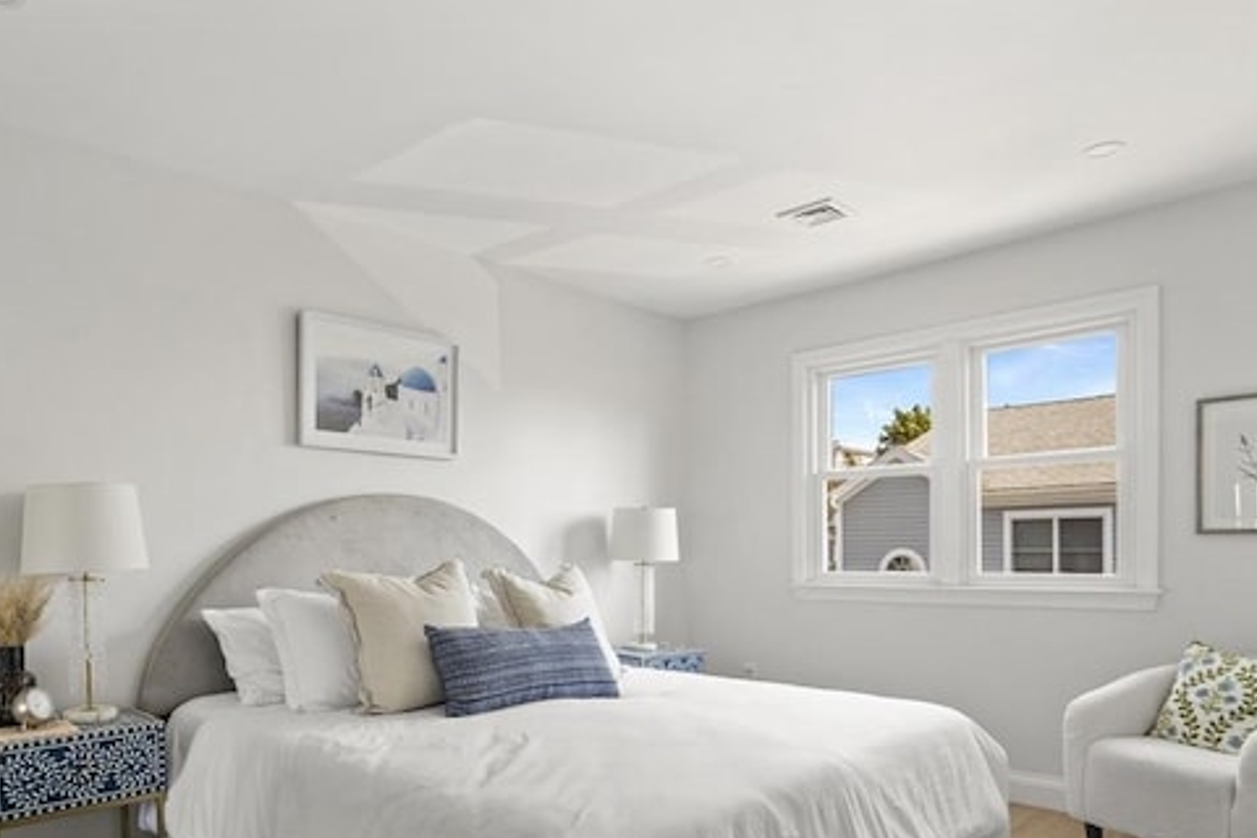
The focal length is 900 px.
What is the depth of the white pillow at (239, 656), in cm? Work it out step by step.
Edges: (229, 608), (272, 704)
Real size: about 36.7 cm
Apparent size = sqrt((272 - 229)^2 + (704 - 608)^2) = 105 px
Depth = focal length * real size / apparent size = 900 * 36.7 / 105 = 314.6 cm
